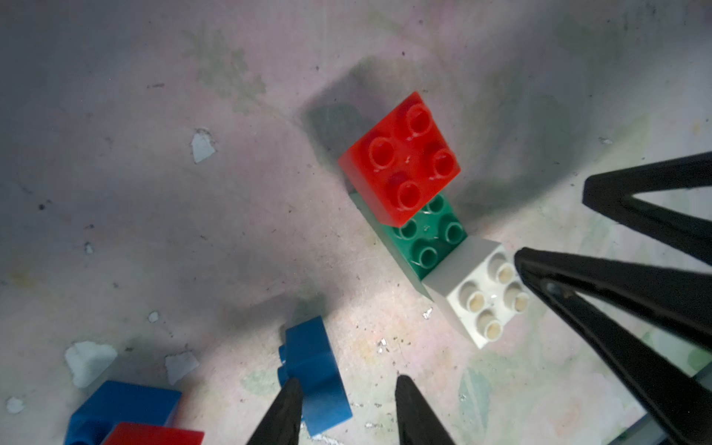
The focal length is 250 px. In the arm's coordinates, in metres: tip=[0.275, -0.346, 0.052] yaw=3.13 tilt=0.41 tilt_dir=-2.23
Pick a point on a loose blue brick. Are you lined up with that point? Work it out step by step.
Loose blue brick: pixel (313, 373)
Where the gripper would land: (344, 368)
Error right in the image ≈ -0.012 m
Error up in the image ≈ 0.000 m
Image right, in the arm's axes = (cos(yaw), sin(yaw)) = (cos(3.13), sin(3.13)) = (-1.000, 0.012)
Image up, in the arm's axes = (-sin(yaw), cos(yaw)) = (-0.012, -1.000)
Move = error right × image right + error up × image up = -0.012 × (-1.000, 0.012) + 0.000 × (-0.012, -1.000) = (0.012, 0.000) m
Target = tip + move = (0.275, -0.346) + (0.012, 0.000) = (0.287, -0.346) m
Length of the move = √(0.012² + 0.000²) = 0.012 m
Lined up (within 0.02 m)? 0.012 < 0.02, so yes
